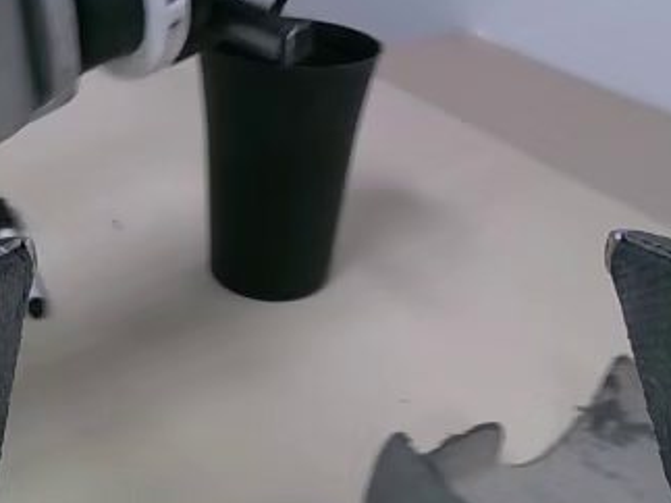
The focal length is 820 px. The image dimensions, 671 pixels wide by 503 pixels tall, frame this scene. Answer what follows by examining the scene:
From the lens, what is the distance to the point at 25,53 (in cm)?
21.5

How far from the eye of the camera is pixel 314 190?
361 millimetres

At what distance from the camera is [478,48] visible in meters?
0.813

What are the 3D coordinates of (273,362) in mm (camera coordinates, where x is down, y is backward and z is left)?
(46, -341, 26)

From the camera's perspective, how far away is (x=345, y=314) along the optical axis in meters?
0.378

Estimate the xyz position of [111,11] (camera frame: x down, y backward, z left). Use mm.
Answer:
(-71, -235, 66)

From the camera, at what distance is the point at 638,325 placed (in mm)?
100

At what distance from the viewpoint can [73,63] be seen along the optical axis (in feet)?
0.757

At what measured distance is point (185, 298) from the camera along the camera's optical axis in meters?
0.376

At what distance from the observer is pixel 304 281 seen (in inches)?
15.15

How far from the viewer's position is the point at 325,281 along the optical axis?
1.319 feet

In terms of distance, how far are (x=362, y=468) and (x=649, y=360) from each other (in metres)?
0.206

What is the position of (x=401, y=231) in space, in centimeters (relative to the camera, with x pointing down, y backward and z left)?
(-1.1, -45.4, -3.5)
